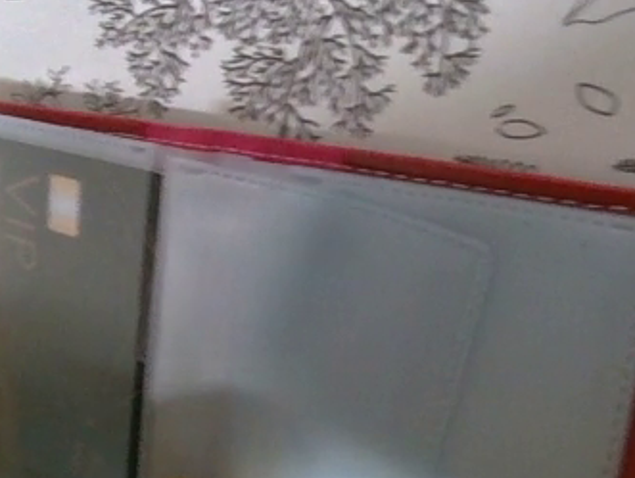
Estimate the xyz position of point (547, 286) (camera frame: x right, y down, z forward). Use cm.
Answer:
(3.0, 0.6, 10.0)

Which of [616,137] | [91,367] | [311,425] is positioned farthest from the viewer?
[91,367]

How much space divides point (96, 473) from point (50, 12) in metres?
0.097

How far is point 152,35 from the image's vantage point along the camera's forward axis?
140mm

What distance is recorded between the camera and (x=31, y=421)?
165 millimetres

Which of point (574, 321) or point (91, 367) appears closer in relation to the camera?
point (574, 321)

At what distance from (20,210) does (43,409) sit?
0.045 meters

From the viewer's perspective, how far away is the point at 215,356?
0.130 metres

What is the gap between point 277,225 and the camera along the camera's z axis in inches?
4.77

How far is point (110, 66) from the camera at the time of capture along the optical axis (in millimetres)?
147

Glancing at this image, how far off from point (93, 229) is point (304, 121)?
0.167 ft

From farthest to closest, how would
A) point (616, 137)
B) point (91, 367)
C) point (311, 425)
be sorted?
point (91, 367) > point (311, 425) > point (616, 137)

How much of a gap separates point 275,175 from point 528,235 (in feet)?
0.136

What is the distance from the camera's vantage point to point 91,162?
145 millimetres

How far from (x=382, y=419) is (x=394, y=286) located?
0.067ft

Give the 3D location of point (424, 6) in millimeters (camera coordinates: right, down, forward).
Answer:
(15, -33, 110)

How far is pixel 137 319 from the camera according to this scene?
0.141m

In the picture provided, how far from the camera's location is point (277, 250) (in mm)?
121

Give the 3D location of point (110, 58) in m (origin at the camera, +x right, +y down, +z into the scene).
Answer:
(-0.041, -0.035, 0.146)

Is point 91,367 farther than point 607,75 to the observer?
Yes

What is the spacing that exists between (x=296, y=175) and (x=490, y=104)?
32mm

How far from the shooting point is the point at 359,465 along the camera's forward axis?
11.6 centimetres

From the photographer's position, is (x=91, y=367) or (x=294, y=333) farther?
(x=91, y=367)
